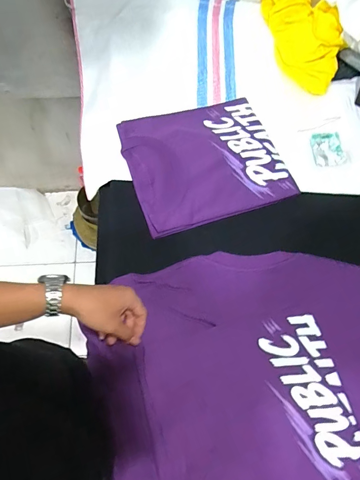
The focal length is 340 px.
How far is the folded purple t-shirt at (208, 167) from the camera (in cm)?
72.5
